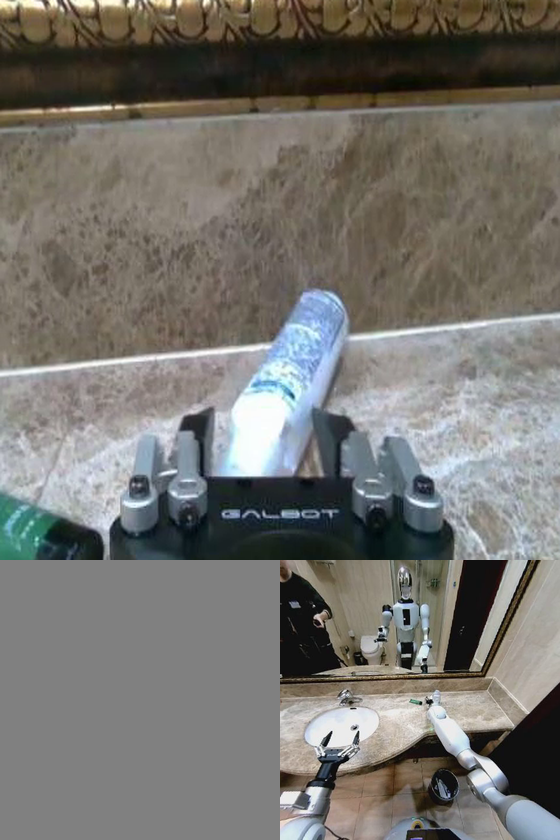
distance from the point at (x=80, y=184) to the white tube near (x=282, y=376)?

The distance of the point at (x=80, y=184) from the white tube near (x=282, y=376) is about 14.9 centimeters.

Judge whether the white tube near (x=282, y=376) lies more than 40 centimeters away from the camera. True or false?

False

How much distance separates the camera from the point at (x=404, y=111)?

Along the camera's viewing axis, the point at (x=404, y=111) is 27.3 centimeters out.

what depth is the point at (x=179, y=148) at

The camera sees the point at (x=179, y=148) at a depth of 25.5 centimeters.

For this image, determine the depth of the point at (x=391, y=500).

The distance between the lens and the point at (x=391, y=500) is 12.3 centimeters.

For this image, determine the depth of the point at (x=80, y=184).

The point at (x=80, y=184) is at a depth of 25.0 centimeters.

So how far away from us is the point at (x=313, y=278) in this picture?

Relative to the camera, the point at (x=313, y=278) sits at a depth of 29.4 centimeters.

